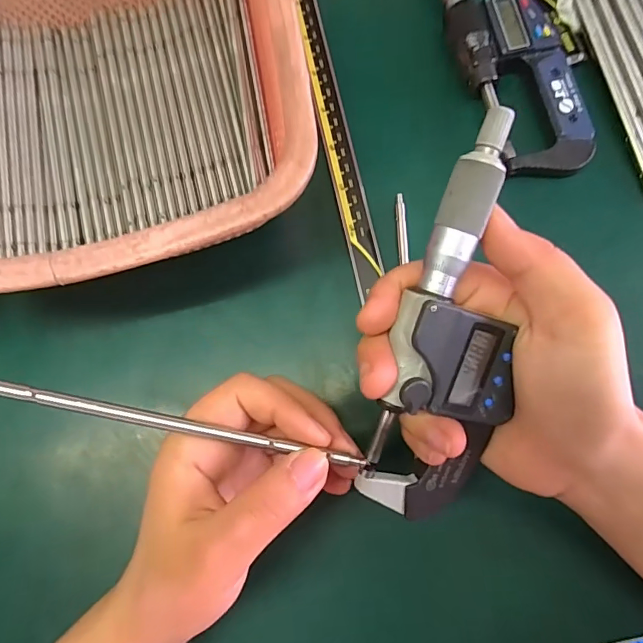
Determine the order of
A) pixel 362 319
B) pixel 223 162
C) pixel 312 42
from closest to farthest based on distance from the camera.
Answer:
pixel 362 319, pixel 223 162, pixel 312 42

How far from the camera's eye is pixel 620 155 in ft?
0.879

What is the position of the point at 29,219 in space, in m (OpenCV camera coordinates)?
(-0.163, -0.057, 0.266)

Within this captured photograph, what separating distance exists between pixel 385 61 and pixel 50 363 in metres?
0.269

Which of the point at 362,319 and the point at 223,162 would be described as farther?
the point at 223,162

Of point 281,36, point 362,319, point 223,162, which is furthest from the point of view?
point 223,162

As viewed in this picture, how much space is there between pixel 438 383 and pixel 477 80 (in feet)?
0.631

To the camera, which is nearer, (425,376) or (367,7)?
(425,376)

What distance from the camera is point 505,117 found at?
165 mm

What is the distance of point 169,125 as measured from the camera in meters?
0.272

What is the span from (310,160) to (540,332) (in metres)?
0.117

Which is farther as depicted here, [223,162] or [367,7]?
[367,7]

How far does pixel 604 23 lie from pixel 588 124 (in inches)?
2.45

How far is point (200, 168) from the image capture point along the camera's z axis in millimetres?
264

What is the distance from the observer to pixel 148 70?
0.922 ft

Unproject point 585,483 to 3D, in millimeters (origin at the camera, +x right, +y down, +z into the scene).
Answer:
(100, 61, 175)

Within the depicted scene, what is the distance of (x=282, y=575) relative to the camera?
0.241 m

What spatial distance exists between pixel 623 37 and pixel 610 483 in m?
0.251

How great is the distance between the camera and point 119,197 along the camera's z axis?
267mm

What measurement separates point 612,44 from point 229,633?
380 mm

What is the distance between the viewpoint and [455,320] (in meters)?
0.168

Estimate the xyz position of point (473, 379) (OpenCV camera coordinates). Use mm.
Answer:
(59, 23, 180)

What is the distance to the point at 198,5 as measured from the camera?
28.6cm
